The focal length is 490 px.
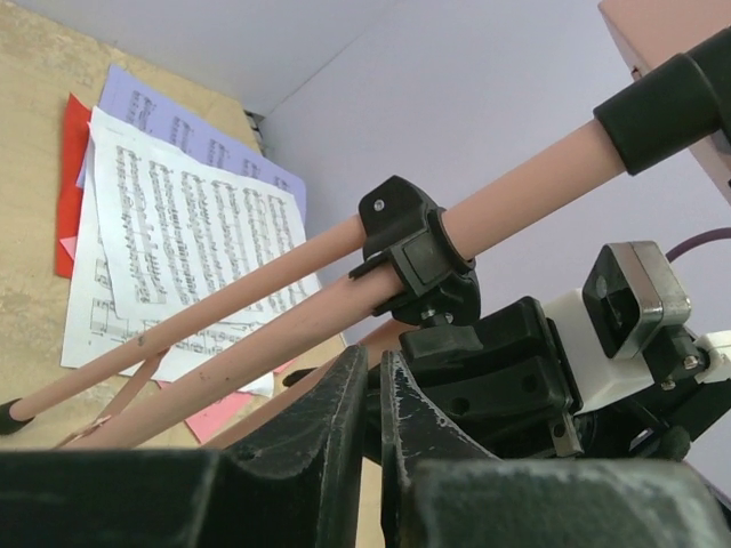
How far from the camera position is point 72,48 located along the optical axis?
0.56 m

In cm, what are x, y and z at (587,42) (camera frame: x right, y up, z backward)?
(27.3, 28.5, -58.6)

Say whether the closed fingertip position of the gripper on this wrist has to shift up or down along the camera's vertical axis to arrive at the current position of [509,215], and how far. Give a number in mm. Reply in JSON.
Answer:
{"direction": "up", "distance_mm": 44}

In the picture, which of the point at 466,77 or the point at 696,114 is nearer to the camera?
the point at 696,114

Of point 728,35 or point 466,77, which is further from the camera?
point 466,77

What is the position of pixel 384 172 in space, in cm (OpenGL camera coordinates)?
(2.9, 15.0, -73.1)

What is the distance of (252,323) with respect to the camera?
0.55 m

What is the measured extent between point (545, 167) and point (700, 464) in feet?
1.77

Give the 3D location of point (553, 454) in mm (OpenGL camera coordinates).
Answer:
(84, -81, -213)

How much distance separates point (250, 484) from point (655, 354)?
0.21m

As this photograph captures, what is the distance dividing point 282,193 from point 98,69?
0.845ft

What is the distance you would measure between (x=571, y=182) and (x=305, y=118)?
0.72 m

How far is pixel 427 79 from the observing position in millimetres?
698

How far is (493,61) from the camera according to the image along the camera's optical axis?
647 millimetres

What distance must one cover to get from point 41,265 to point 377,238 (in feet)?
1.14

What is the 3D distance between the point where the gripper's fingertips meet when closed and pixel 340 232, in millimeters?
67

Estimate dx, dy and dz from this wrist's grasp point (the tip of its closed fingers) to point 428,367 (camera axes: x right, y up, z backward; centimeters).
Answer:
(2.8, -1.9, -8.6)

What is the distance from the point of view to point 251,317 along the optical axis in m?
0.56

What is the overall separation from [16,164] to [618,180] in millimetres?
609

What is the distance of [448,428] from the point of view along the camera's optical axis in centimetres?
8.4

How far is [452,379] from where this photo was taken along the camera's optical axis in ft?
0.77

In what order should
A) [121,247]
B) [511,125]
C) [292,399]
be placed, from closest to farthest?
1. [292,399]
2. [121,247]
3. [511,125]

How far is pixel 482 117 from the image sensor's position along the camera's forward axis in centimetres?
65.3

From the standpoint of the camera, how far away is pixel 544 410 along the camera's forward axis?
208 mm

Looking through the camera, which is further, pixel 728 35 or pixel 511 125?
pixel 511 125

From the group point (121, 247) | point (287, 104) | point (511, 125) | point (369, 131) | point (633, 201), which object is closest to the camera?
point (121, 247)

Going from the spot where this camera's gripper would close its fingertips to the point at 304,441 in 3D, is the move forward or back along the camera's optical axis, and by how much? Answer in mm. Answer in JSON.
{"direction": "back", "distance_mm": 69}
